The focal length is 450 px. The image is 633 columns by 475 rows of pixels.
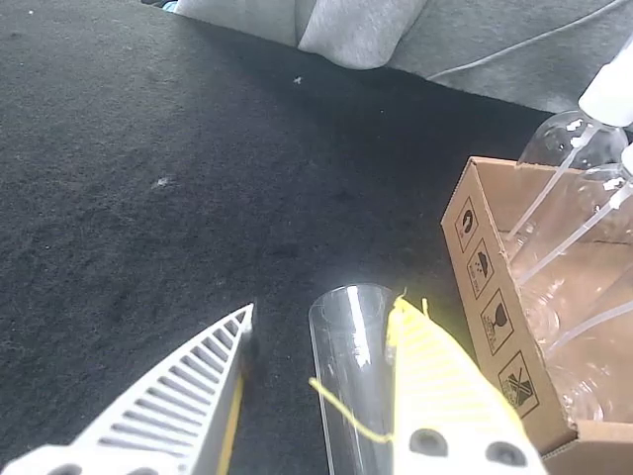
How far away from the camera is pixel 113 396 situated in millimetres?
193

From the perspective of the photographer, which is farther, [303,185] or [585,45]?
[585,45]

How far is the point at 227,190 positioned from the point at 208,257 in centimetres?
5.5

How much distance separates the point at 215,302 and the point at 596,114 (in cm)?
19.5

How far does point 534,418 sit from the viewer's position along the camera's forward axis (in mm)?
171

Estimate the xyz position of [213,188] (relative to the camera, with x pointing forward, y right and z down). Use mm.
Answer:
(284, -59, -27)

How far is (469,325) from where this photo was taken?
9.29 inches

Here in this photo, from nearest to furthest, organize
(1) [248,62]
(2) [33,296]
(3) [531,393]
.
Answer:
(3) [531,393] < (2) [33,296] < (1) [248,62]

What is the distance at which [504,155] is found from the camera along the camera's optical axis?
352mm

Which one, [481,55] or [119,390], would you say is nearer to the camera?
[119,390]

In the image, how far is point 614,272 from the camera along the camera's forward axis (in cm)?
27.9

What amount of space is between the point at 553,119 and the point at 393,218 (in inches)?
4.16

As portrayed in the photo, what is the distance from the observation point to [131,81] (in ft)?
1.15

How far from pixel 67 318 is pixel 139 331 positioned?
0.113ft

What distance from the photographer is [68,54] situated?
14.32 inches

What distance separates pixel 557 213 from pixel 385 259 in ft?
0.30

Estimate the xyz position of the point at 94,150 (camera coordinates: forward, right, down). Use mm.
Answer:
(293, -137, -52)

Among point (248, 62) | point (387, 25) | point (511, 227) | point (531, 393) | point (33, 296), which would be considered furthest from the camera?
point (248, 62)

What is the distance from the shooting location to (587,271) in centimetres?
27.6

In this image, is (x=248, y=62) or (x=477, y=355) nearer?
(x=477, y=355)

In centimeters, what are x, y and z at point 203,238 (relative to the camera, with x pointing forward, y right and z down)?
(25.6, -5.9, 0.4)

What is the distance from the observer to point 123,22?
41.2cm

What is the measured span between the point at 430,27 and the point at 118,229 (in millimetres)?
294
